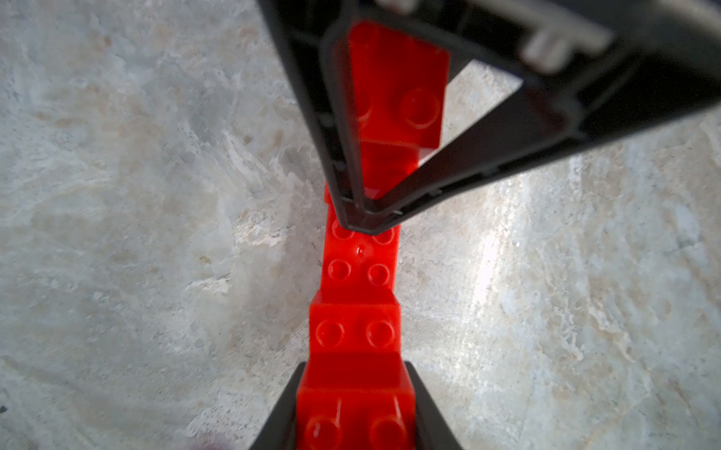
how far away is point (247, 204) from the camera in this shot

~14.4 centimeters.

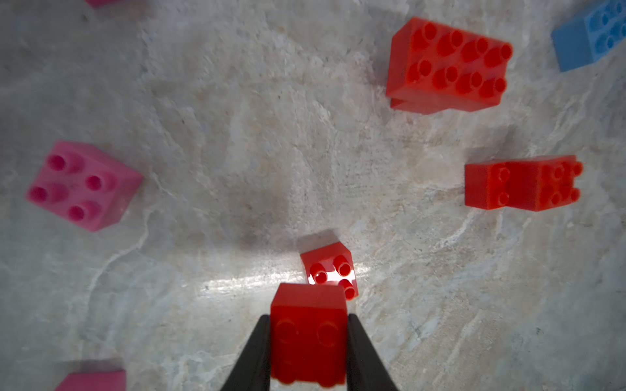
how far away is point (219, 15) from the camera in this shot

~12.6 centimeters.

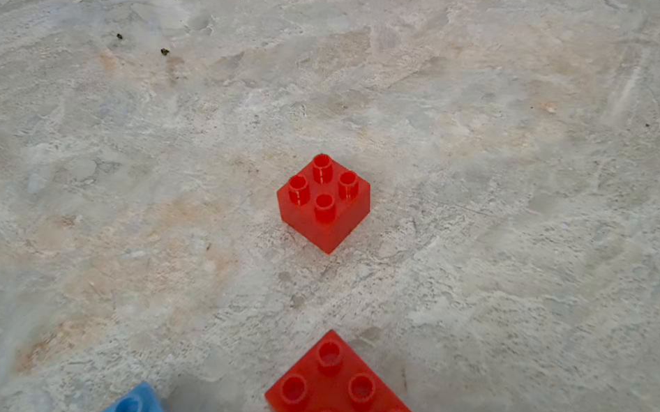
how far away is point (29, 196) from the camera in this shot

~25.8 centimeters.

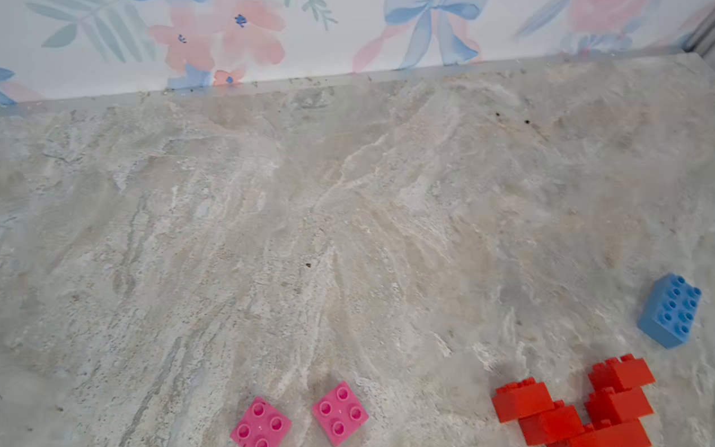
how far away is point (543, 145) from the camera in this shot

~48.5 centimeters.

